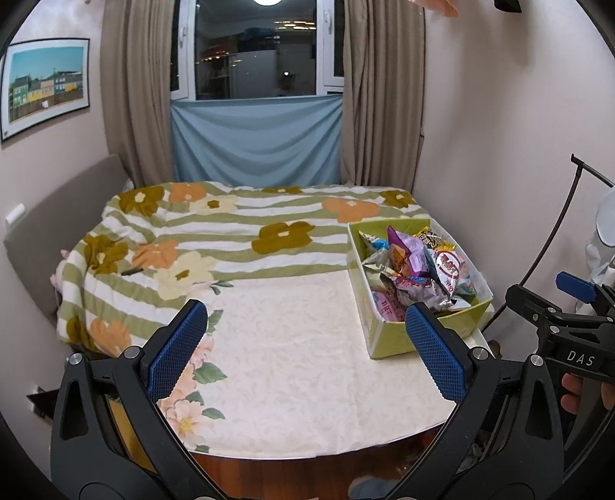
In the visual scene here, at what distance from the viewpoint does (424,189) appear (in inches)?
61.55

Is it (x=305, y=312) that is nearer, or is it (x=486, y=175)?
(x=305, y=312)

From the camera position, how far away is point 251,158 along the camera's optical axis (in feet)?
5.357

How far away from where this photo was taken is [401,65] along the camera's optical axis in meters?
1.289

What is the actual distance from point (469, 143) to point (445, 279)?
1093 millimetres

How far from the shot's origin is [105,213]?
0.956m

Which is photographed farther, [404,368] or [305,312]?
[305,312]

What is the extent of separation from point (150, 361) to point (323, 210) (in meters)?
1.249

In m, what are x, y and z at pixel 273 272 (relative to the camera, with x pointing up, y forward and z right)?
(-0.133, 0.935, -0.135)

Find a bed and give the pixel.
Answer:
(215,231)

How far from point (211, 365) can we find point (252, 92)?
5.637 ft

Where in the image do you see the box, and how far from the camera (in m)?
(388,339), 0.393 m

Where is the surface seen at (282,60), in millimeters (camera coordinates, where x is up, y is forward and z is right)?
(1316, 1379, -184)

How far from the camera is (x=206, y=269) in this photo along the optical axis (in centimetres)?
95.2

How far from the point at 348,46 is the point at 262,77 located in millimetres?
663

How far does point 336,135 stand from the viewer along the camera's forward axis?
5.242 feet

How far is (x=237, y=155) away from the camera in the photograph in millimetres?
1607

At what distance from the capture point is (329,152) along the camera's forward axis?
1661mm

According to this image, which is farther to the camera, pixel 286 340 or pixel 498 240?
pixel 498 240
